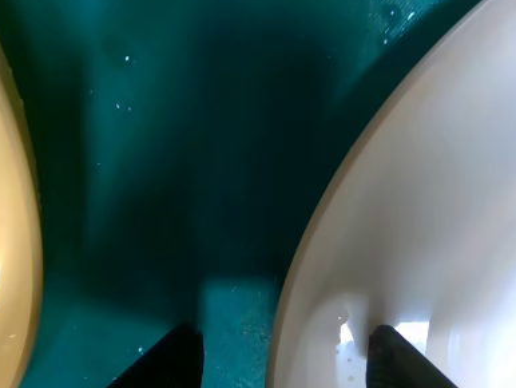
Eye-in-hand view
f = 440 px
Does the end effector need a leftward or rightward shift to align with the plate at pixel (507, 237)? right
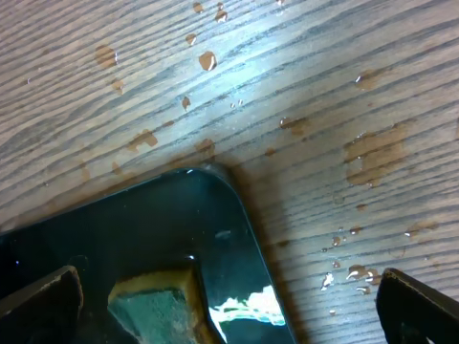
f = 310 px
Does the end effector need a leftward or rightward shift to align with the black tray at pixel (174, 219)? left
